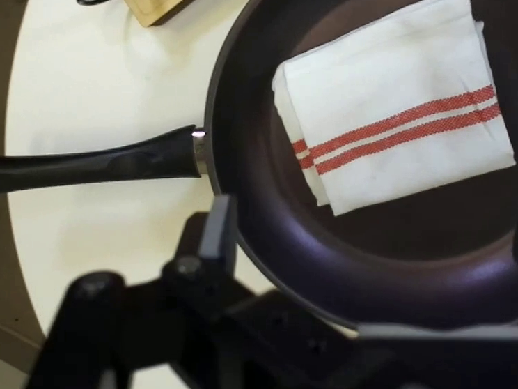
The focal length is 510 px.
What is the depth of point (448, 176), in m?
0.386
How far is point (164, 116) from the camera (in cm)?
45.4
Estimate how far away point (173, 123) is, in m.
0.454
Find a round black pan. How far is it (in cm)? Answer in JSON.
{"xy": [405, 261], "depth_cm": 43.4}
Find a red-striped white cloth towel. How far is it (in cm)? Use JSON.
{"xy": [386, 95], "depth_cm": 37.6}
